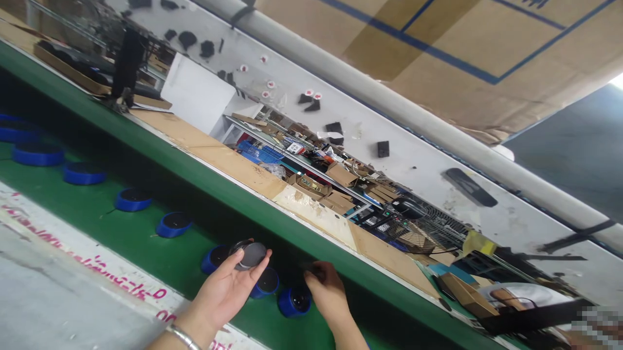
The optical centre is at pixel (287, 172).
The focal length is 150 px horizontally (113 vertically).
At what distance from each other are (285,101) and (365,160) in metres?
0.09

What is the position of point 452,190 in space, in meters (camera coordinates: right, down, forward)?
(0.119, 0.017, 0.110)

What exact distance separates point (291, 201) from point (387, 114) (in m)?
0.70

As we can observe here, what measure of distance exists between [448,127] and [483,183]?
5.8cm

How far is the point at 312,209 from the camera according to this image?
0.81m

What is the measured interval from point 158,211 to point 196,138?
0.62 m

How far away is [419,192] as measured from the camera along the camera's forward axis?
4.57 inches

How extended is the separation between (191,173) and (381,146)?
62.1 centimetres

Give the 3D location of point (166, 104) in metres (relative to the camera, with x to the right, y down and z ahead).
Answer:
(-0.763, -0.572, 0.954)

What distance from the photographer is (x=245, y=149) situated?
2523 mm

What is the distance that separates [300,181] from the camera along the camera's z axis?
2022mm

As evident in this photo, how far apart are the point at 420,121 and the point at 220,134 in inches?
98.06

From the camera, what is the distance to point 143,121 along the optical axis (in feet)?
2.29

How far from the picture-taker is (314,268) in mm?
381

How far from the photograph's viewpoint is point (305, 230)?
61.2cm

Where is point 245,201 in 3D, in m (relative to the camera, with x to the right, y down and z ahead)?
(-0.164, 0.145, 0.582)

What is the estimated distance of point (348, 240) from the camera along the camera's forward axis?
730 millimetres

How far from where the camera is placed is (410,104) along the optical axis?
3.87 inches
